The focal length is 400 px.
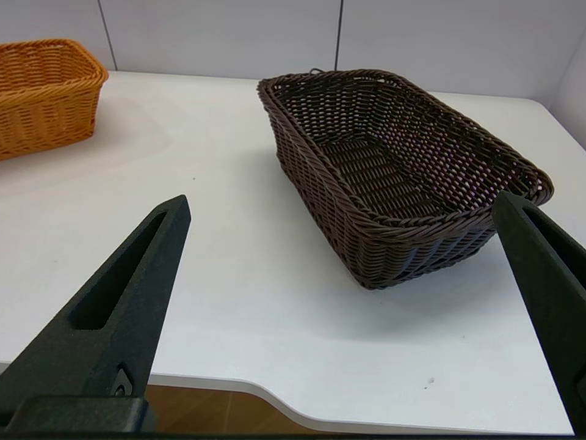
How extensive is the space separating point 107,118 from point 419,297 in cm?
50.9

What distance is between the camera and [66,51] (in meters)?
0.57

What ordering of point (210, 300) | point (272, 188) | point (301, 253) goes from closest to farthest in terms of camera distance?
point (210, 300), point (301, 253), point (272, 188)

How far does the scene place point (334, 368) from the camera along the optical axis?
0.892 ft

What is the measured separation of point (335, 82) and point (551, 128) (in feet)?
1.21

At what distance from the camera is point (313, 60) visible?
26.13 inches

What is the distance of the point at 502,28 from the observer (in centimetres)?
60.8

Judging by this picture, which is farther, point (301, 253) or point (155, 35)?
point (155, 35)

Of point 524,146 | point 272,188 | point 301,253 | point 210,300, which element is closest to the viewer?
point 210,300

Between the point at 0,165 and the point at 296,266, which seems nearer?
the point at 296,266

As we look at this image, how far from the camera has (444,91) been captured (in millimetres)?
681

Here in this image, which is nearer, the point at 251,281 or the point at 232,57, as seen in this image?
the point at 251,281

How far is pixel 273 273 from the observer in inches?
13.52

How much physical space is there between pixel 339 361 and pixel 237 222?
0.592 ft

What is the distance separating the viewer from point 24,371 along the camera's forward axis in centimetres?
6.6

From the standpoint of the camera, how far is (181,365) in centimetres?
27.3

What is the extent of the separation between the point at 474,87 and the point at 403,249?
20.63 inches

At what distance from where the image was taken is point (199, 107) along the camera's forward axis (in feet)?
2.06

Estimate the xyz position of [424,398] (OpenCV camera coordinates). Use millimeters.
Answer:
(87, 117, 255)

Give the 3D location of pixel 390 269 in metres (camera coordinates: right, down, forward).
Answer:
(0.075, 0.038, 0.299)

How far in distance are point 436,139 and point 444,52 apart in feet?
1.00

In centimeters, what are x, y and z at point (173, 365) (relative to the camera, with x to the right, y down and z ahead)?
(-8.3, 10.0, 27.3)

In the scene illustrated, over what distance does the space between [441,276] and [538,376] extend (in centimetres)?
10.4
